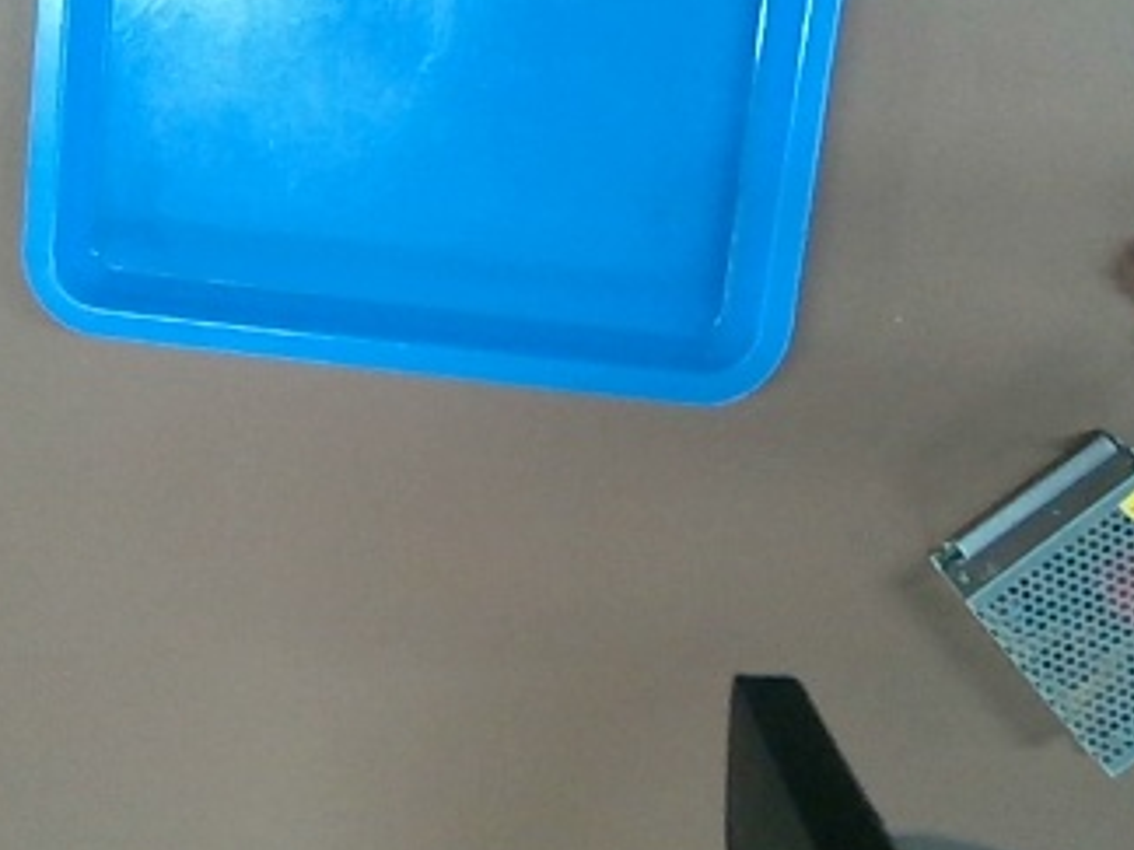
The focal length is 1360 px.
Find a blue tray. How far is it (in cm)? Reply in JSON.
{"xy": [439, 40], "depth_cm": 59.6}
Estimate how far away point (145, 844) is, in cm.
66.1
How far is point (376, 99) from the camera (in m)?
0.601
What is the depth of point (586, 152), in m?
0.601
